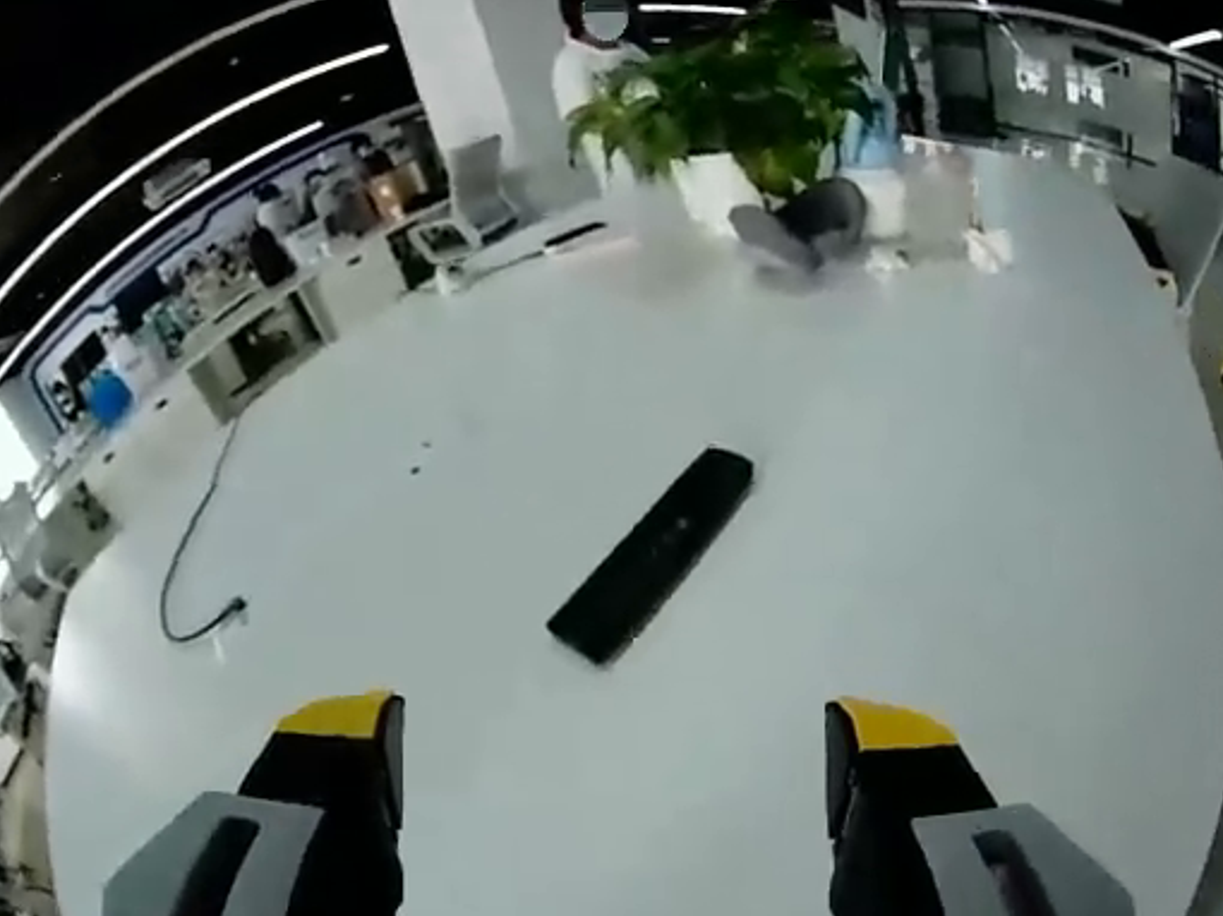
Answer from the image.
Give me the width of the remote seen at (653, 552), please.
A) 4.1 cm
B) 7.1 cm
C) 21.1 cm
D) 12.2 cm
A
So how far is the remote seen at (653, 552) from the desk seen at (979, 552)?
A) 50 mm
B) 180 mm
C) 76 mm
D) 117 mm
B
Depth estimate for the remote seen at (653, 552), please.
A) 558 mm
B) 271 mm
B
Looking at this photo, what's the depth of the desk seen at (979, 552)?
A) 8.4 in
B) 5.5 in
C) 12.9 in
A
